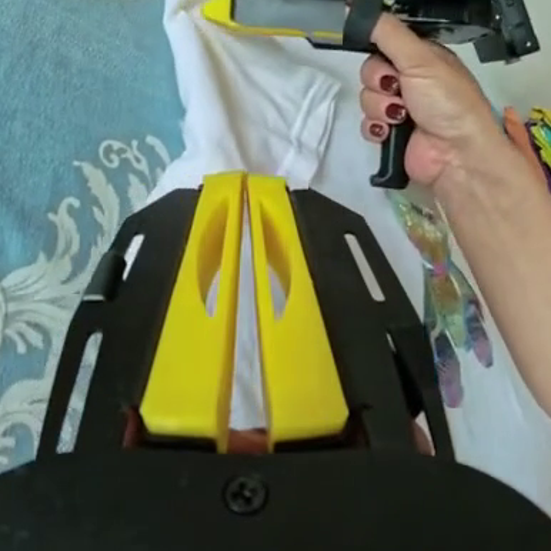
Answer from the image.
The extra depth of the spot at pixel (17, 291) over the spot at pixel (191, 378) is 0.13 meters.
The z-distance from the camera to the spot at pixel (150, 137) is 0.29 meters.
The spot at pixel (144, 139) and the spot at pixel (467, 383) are 0.53 meters apart.
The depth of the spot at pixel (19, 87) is 0.22 meters.
